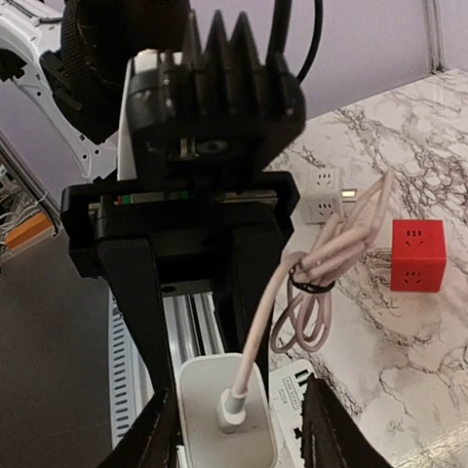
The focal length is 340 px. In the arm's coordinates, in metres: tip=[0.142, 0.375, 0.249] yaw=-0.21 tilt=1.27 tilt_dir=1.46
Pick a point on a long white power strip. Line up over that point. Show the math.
Long white power strip: at (289, 380)
Going straight down, the gripper lands at: (233, 403)
Offset right in the image ≈ -0.014 m (as if seen from straight overhead; perspective puts the point's pixel right of the landing spot)
Offset up in the image ≈ 0.085 m
Image right, in the arm's axes = (cos(yaw), sin(yaw)) = (cos(-0.21), sin(-0.21)) = (0.978, -0.208)
Image up, in the arm's axes = (-sin(yaw), cos(yaw)) = (0.208, 0.978)
Move = offset right × image right + offset up × image up = -0.014 × (0.978, -0.208) + 0.085 × (0.208, 0.978) = (0.004, 0.086) m
New position = tip + move = (0.142, 0.375) + (0.004, 0.086) = (0.146, 0.461) m
Length of the move = √(0.004² + 0.086²) = 0.086 m
Lined up to begin with (within 0.02 m)? 0.086 ≥ 0.02, so no
